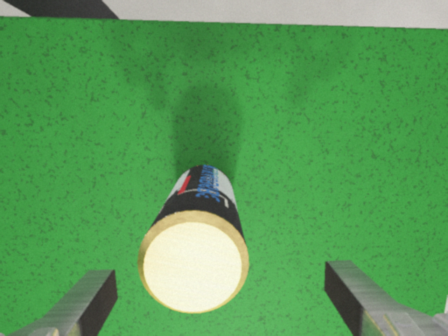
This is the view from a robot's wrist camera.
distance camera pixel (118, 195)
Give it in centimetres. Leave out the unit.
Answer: 25.4
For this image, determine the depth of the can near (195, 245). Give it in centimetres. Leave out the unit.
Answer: 12.3
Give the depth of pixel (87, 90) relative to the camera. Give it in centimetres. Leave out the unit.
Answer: 23.7
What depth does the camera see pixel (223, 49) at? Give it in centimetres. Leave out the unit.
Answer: 23.4
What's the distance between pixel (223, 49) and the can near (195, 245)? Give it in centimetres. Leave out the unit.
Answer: 17.8
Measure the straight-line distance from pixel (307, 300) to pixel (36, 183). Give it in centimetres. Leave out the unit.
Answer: 29.0
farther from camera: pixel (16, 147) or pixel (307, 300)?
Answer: pixel (307, 300)
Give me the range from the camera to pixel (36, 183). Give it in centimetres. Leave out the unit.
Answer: 25.0
